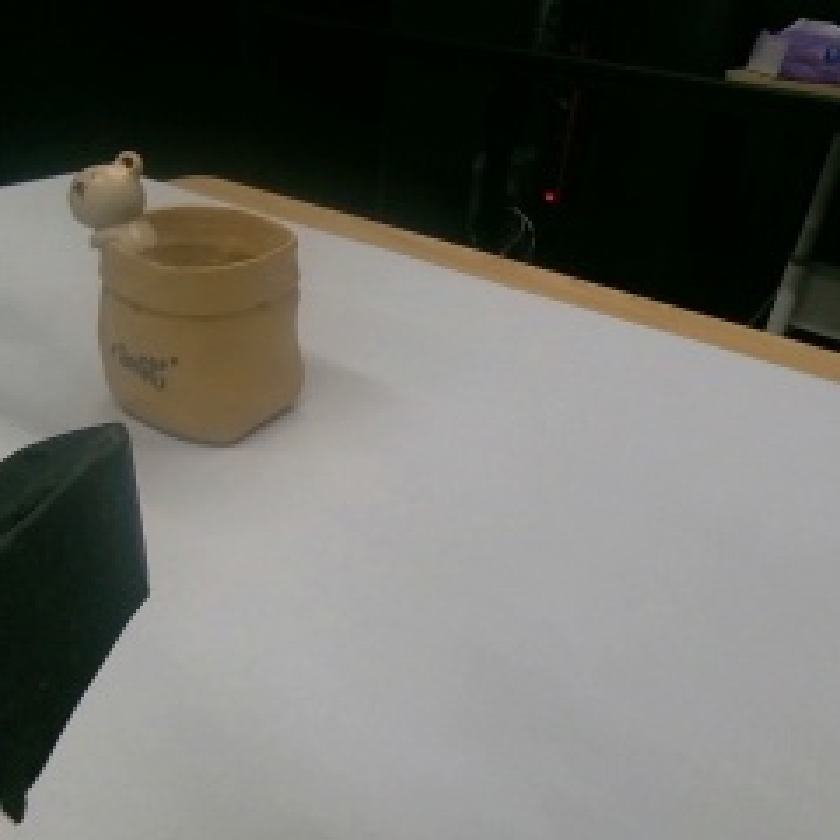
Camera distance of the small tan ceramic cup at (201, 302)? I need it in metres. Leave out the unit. 0.276
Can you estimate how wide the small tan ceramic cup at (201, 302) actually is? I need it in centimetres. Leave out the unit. 7.6
